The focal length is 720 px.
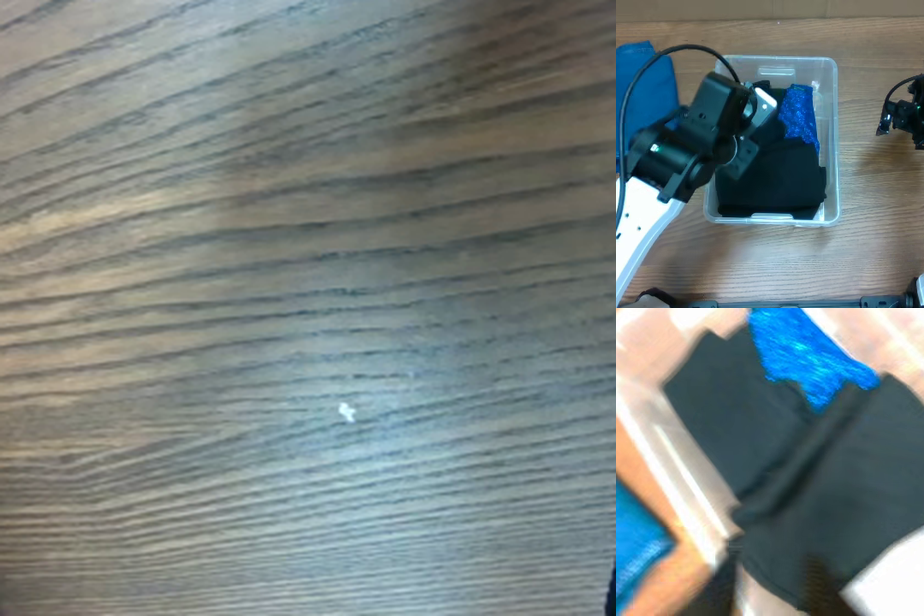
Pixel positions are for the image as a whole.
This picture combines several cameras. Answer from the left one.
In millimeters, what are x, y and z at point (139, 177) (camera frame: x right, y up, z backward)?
(-40, 31, -169)

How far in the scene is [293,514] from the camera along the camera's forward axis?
0.212m

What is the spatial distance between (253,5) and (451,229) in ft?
0.214

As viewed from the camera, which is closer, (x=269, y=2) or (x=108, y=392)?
(x=269, y=2)

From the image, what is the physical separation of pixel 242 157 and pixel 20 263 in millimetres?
68

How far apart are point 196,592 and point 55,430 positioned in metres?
0.074

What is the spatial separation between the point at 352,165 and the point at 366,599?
5.47 inches

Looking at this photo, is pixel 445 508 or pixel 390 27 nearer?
pixel 390 27

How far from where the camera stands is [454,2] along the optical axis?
0.143m

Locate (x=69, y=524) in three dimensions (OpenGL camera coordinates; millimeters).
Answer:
(-78, -71, -229)

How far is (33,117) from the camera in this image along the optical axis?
0.545ft

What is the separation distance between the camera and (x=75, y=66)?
15.9cm

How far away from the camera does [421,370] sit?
0.600 ft

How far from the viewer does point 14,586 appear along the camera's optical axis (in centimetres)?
24.8

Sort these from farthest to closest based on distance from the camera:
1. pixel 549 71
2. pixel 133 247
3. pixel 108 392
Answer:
1. pixel 108 392
2. pixel 133 247
3. pixel 549 71

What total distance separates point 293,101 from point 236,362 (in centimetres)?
7.0

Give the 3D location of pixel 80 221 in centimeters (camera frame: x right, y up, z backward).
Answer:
(-5.7, 2.2, -17.7)

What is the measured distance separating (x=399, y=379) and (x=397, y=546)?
0.059m

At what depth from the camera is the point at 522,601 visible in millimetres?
215

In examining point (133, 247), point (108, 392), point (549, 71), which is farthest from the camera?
point (108, 392)

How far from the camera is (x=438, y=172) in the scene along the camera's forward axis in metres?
0.159

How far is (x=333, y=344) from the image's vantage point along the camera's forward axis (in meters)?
0.183

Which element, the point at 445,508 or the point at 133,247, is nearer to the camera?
the point at 133,247
